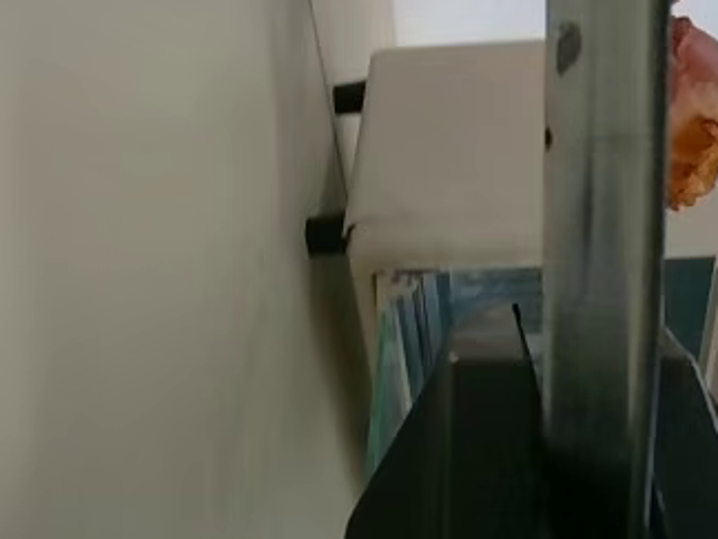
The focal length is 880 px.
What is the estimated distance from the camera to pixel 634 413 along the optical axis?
58 millimetres

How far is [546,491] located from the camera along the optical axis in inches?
2.40

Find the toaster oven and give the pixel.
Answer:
(499, 218)

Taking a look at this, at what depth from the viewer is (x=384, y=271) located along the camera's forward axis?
1.062 ft

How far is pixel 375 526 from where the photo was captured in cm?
6.4

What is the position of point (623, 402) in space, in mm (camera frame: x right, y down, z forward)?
(18, 9, 58)

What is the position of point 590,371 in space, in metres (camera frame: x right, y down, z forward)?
(0.016, 0.007, 0.058)

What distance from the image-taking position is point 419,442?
7.0cm

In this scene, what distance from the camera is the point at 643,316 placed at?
0.056 metres

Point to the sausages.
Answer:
(699, 105)

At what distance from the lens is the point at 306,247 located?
33.1 centimetres

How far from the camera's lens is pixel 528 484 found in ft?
0.201

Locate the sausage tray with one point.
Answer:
(606, 58)
